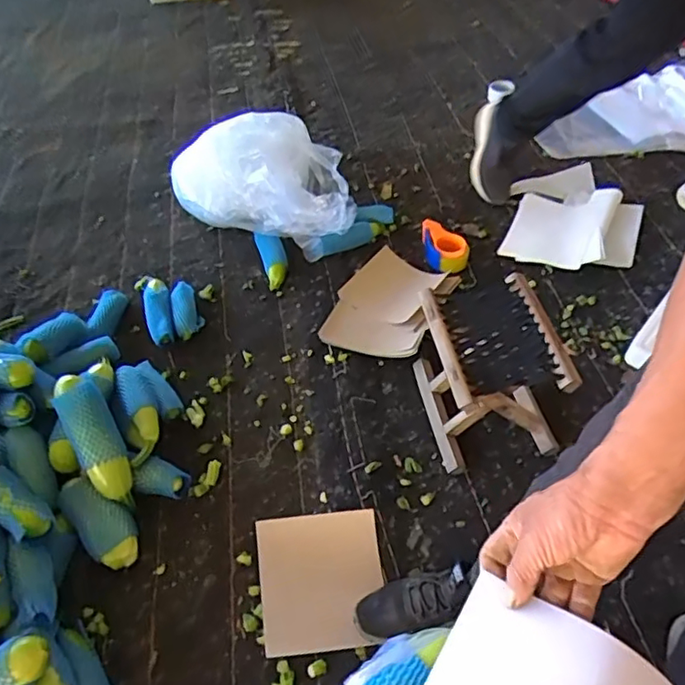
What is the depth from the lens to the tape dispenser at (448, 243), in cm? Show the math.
Edge pixels: (437, 221), (437, 272)
Physical size parallel to the image plane: about 12.7 cm
Apparent size = 272 - 221 = 51 px
Focal length: about 590 px
Depth = focal length * physical size / apparent size = 590 * 12.7 / 51 = 146.9 cm
